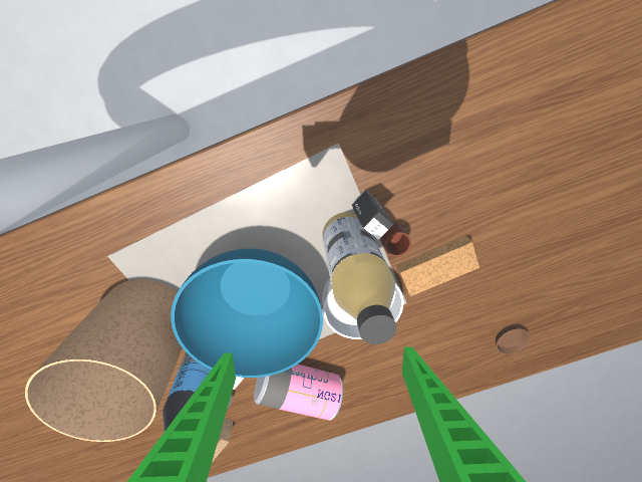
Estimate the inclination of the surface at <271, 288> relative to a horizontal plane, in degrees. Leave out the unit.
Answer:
0
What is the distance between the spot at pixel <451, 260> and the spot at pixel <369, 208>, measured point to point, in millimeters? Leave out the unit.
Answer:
154
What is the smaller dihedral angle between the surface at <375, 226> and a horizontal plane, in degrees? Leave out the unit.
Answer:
0
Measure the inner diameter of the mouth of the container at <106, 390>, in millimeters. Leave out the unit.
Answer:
117
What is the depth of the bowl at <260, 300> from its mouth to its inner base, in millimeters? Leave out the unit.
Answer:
74
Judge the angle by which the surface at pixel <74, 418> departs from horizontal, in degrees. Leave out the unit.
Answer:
90
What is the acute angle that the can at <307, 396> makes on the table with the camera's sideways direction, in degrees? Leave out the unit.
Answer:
24
